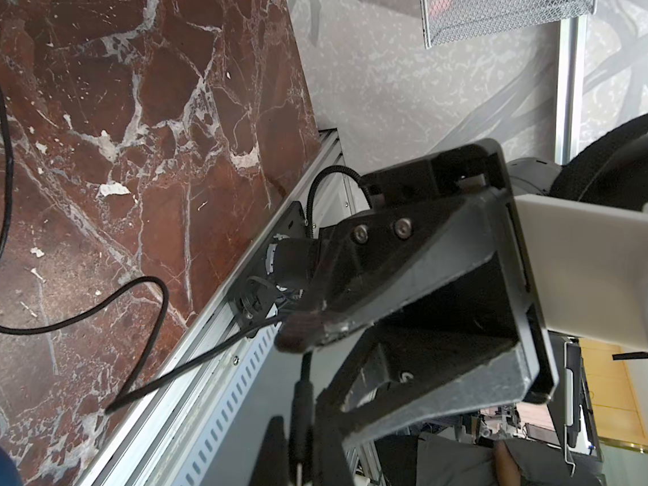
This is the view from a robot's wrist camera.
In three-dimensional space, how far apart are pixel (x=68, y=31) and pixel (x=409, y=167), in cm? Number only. 27.1
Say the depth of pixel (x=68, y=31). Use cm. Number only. 25.8
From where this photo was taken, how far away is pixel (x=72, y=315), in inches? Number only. 10.7
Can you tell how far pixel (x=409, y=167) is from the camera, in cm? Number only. 15.9
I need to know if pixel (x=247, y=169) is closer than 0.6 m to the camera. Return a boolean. true
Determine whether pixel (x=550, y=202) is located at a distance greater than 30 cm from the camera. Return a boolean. false
